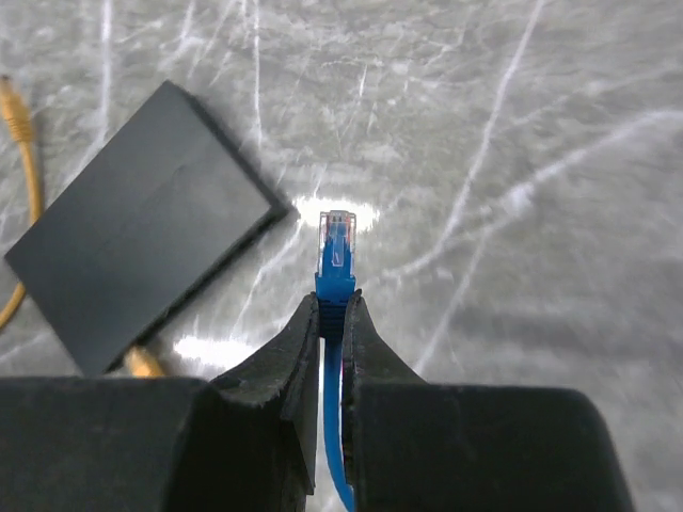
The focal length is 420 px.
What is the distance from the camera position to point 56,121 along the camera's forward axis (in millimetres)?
284

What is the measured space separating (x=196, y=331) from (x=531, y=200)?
0.210 metres

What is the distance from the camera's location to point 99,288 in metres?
0.248

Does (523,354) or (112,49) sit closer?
(523,354)

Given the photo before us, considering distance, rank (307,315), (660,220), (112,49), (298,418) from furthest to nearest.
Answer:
(112,49) → (660,220) → (307,315) → (298,418)

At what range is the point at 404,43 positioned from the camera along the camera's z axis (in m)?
0.232

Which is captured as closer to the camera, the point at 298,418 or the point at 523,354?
the point at 298,418

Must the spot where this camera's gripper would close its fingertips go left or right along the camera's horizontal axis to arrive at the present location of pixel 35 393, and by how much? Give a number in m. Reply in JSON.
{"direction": "left", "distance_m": 0.020}

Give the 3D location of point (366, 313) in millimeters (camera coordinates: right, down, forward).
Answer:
(5, 17, 122)

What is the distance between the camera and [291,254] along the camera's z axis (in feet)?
0.813

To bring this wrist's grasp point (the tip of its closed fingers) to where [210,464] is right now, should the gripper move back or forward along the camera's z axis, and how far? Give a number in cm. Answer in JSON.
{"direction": "back", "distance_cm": 11.3}

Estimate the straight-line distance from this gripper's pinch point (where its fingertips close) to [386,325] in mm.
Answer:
93

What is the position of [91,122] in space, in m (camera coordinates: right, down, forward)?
(-0.173, -0.088, 0.278)

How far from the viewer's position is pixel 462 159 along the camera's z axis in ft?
0.742

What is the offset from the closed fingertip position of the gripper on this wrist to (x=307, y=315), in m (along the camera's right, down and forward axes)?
(-0.006, -0.001, -0.031)

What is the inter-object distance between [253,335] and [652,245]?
0.723 ft

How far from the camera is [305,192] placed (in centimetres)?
24.6

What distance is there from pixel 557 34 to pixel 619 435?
208 millimetres

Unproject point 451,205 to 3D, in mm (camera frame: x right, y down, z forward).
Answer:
(56, -26, 228)

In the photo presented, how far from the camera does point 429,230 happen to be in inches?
9.07

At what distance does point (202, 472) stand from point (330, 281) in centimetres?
10.3

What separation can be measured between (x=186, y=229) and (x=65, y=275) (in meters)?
0.088

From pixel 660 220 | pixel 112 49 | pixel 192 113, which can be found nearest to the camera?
pixel 660 220

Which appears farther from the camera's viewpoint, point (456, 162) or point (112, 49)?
point (112, 49)

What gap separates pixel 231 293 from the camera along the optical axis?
25.7 centimetres

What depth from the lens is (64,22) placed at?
28.2 centimetres

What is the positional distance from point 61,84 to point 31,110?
0.030m
